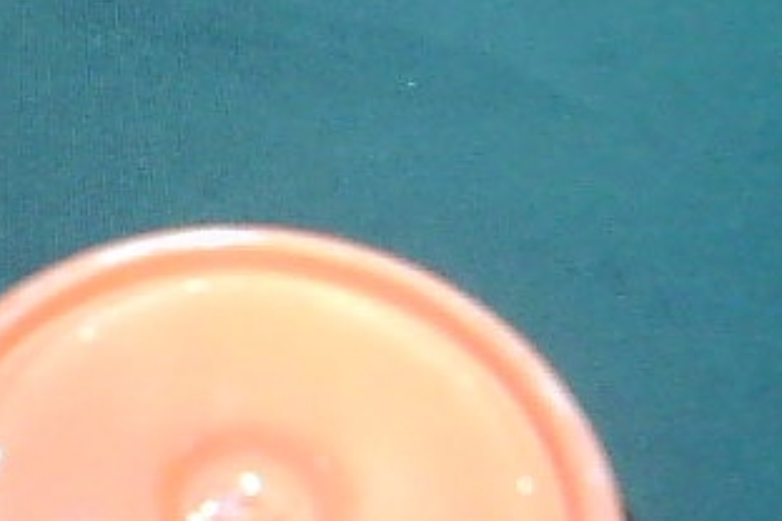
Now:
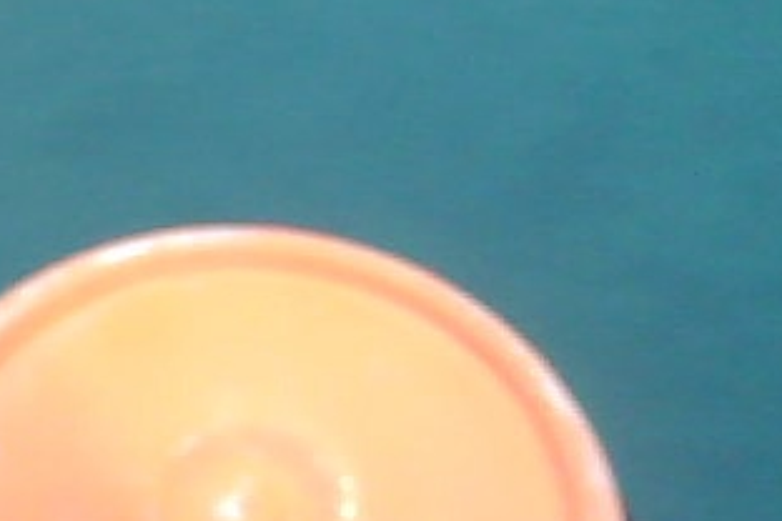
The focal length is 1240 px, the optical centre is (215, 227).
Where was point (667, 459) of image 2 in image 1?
[756, 484]
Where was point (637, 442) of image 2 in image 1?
[725, 464]
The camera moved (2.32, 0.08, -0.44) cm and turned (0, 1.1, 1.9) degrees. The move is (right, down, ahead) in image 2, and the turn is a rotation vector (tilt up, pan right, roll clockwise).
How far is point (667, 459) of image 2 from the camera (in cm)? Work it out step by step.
In image 1: (756, 484)
Lens distortion: too large to triangulate
Depth ≈ 45.8 cm
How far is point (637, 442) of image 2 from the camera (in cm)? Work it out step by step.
In image 1: (725, 464)
Lens distortion: small
Corrected for the turn = (725, 464) rotated by (0, -1.1, -1.9) degrees = (705, 446)
Parallax in x = 705 - 637 = 68 px
Pixels from centre = 705 - 215 = 490 px
Depth = (focal length * move right - pixels from centre * move ahead) / parallax = (1240 * 2.32 - 490 * (-0.44)) / 68 = (2876.8 - (-215.6)) / 68 = 3092.4 / 68 = 45.5 cm
